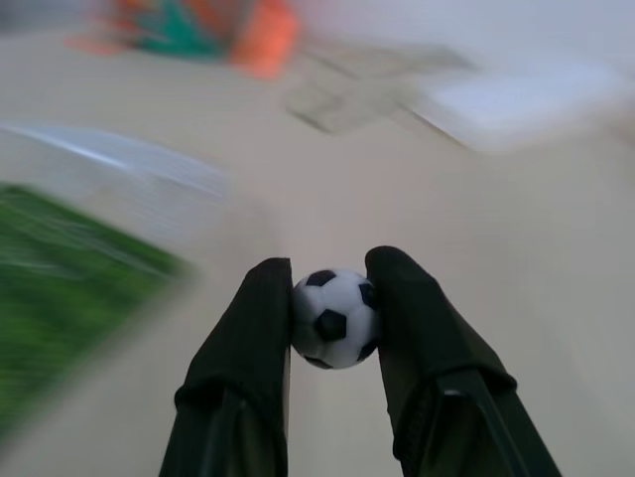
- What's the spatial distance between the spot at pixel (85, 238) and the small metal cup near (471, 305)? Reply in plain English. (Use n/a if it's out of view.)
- n/a
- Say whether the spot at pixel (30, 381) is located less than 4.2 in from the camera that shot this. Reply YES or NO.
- NO
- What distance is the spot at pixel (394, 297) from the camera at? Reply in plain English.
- It's about 3.0 in away.
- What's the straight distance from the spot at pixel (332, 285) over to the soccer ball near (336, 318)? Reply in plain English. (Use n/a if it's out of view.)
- Straight line: 0.3 in.
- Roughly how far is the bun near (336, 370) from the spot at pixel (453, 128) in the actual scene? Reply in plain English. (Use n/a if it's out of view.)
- n/a
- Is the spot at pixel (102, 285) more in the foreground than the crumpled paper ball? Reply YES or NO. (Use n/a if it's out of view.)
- n/a
